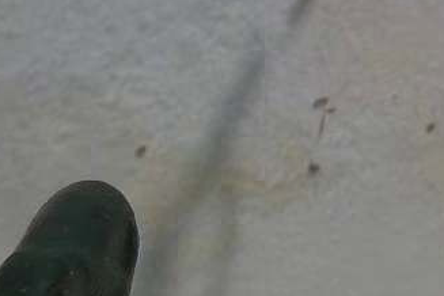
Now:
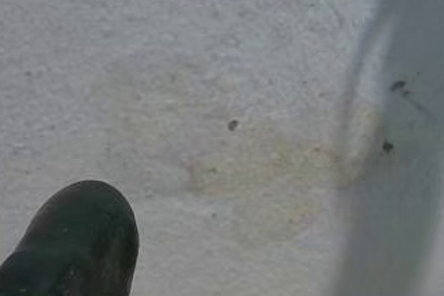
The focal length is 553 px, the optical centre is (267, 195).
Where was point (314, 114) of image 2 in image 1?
[231, 137]
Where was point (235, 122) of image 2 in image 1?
[143, 149]
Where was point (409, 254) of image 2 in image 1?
[344, 278]
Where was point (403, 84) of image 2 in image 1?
[327, 101]
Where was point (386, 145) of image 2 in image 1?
[312, 167]
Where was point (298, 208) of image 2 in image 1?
[220, 238]
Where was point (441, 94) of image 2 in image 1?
[369, 110]
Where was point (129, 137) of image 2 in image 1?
[18, 171]
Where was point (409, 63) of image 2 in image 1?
[332, 78]
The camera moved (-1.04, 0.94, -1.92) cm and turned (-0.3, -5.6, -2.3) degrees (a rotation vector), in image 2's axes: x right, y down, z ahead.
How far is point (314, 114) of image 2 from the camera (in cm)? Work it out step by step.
Match in image 1: (231, 137)
Lens distortion: small
Without the rotation = (231, 137) rotated by (0.3, 5.6, 2.3) degrees = (288, 134)
Parallax in x = 288 − 314 = -26 px
Pixels from centre = 288 − 267 = 21 px
Depth = (focal length × move right − pixels from centre × move ahead) / parallax = (553 × (-1.04) − 21 × (-1.92)) / (-26) = (-575.12 − (-40.32)) / (-26) = -534.8 / (-26) = 20.6 cm
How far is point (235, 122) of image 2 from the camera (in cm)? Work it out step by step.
Match in image 1: (143, 149)
Lens distortion: small
Without the rotation = (143, 149) rotated by (0.3, 5.6, 2.3) degrees = (201, 143)
Parallax in x = 201 − 235 = -34 px
Pixels from centre = 201 − 267 = -66 px
Depth = (focal length × move right − pixels from centre × move ahead) / parallax = (553 × (-1.04) − (-66) × (-1.92)) / (-34) = (-575.12 − 126.72) / (-34) = -701.84 / (-34) = 20.6 cm
